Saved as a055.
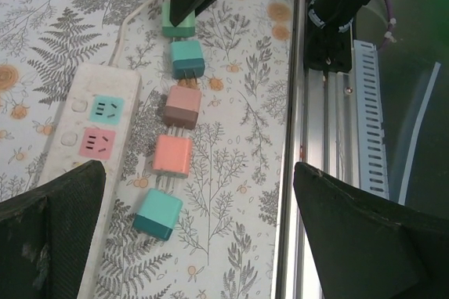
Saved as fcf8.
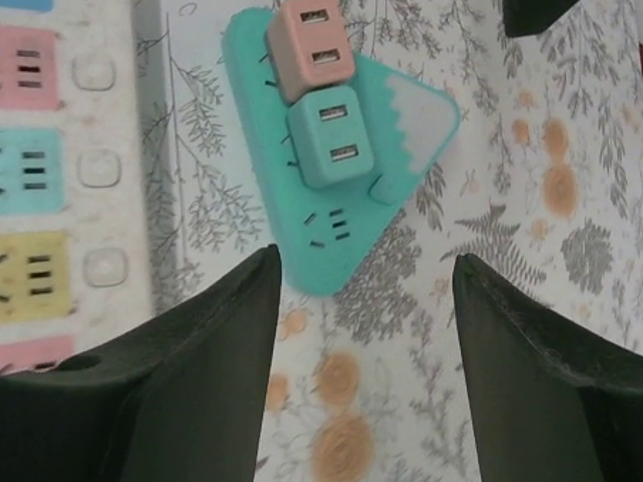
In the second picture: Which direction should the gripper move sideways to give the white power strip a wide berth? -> right
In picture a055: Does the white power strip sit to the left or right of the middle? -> left
